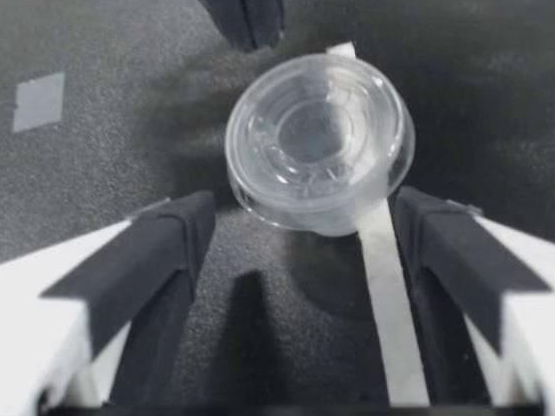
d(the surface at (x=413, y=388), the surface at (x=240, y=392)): 4.2cm.
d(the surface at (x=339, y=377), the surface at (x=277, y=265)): 3.4cm.
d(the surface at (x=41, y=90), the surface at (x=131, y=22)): 4.0cm.
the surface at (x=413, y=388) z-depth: 14.7cm.
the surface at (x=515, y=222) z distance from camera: 16.0cm.
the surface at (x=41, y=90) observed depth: 22.4cm.
